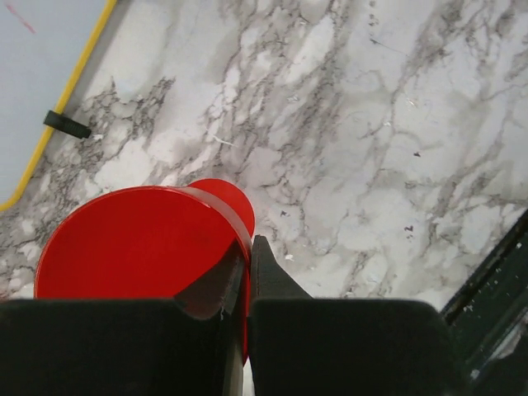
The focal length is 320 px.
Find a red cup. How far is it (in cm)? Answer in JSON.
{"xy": [138, 242], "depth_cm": 14.5}
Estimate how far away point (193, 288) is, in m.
0.09
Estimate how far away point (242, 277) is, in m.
0.10
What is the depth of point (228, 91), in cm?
31.4
